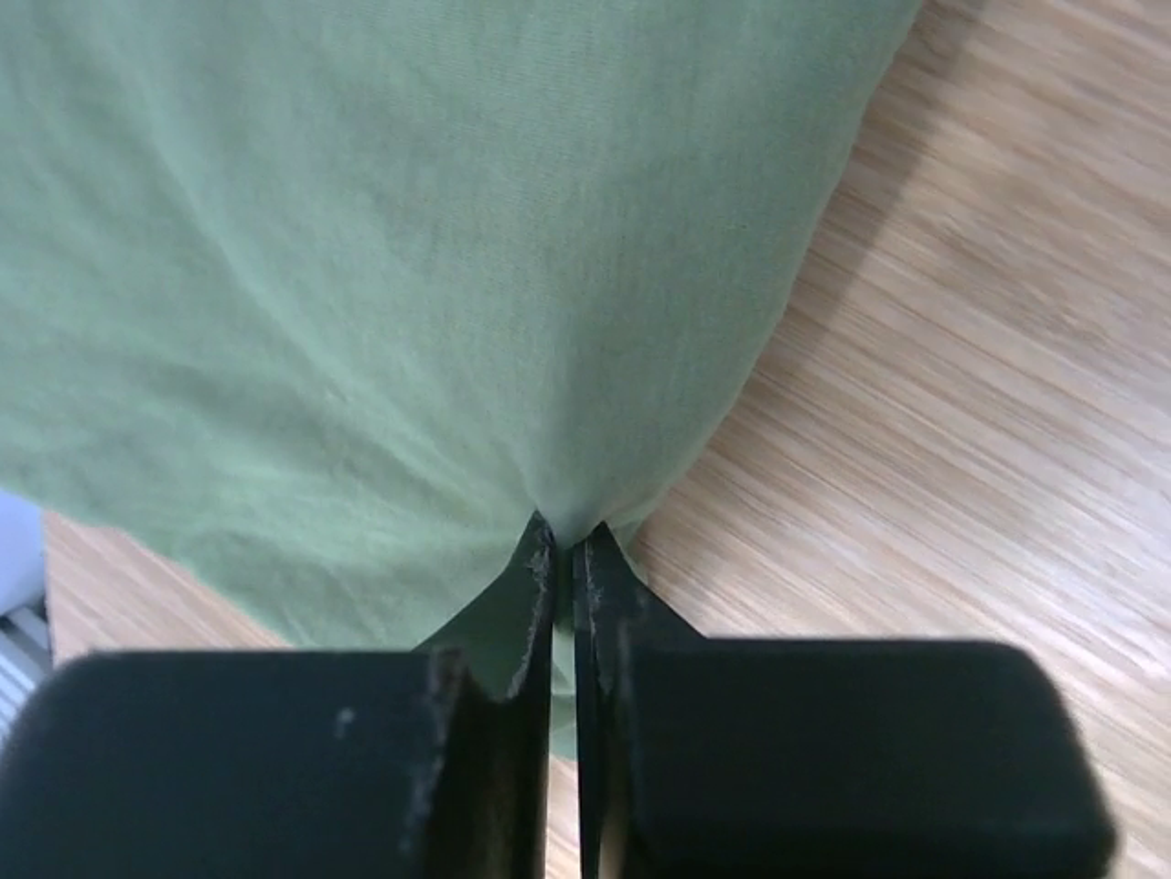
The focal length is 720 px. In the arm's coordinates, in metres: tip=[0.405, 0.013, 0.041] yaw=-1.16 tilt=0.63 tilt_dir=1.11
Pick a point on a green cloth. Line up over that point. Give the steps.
Green cloth: pixel (372, 282)
Going straight down, the gripper lands at: (600, 500)
Error right in the image ≈ -0.057 m
Error up in the image ≈ 0.044 m
Image right, in the arm's axes = (cos(yaw), sin(yaw)) = (cos(-1.16), sin(-1.16)) = (0.399, -0.917)
Image up, in the arm's axes = (-sin(yaw), cos(yaw)) = (0.917, 0.399)
Move = error right · image right + error up · image up = -0.057 · (0.399, -0.917) + 0.044 · (0.917, 0.399) = (0.018, 0.070) m
New position = tip + move = (0.405, 0.013) + (0.018, 0.070) = (0.423, 0.083) m
Length of the move = √(0.018² + 0.070²) = 0.072 m
Already lined up (within 0.02 m)? 0.072 ≥ 0.02, so no
